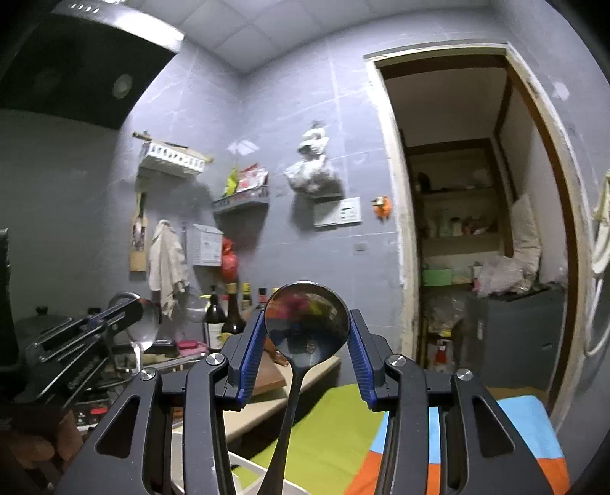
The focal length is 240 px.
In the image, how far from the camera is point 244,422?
37.4cm

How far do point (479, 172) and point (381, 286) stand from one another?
1.69 meters

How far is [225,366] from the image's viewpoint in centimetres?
7.3

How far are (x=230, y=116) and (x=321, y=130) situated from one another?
1.998ft

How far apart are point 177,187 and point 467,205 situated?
6.701 ft

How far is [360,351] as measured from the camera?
3.40 inches

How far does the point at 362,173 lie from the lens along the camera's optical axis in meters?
0.75

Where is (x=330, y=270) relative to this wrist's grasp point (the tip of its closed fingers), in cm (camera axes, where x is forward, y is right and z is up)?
(67.2, 9.4, -1.8)

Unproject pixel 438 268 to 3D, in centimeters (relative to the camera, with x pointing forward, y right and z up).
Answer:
(172.0, 113.3, -12.0)

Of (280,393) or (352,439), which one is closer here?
(352,439)

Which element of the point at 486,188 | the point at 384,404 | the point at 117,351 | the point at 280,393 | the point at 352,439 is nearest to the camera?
the point at 384,404

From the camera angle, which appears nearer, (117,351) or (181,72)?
(117,351)

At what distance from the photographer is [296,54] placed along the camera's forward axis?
0.95 m

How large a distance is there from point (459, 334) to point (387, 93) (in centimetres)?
149.8

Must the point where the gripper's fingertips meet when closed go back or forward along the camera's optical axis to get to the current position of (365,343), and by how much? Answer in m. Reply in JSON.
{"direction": "back", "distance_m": 0.042}

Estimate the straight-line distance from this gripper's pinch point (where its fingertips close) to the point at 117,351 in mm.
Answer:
439

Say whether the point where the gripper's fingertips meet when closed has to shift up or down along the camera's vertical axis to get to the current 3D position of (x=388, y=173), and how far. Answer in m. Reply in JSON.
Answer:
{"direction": "up", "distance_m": 0.304}

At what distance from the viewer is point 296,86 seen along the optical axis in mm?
929

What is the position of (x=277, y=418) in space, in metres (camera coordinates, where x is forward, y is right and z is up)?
(0.446, -0.059, -0.383)

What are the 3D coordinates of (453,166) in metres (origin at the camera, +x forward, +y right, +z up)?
(1.642, 1.319, 0.773)

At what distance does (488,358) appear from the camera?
73.3cm

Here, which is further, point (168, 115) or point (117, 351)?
point (168, 115)

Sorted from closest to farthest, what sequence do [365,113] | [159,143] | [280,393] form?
1. [280,393]
2. [159,143]
3. [365,113]

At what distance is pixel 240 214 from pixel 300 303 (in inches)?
39.42

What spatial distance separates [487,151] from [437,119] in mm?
521

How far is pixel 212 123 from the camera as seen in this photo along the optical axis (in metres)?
0.98

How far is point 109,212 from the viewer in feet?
1.91
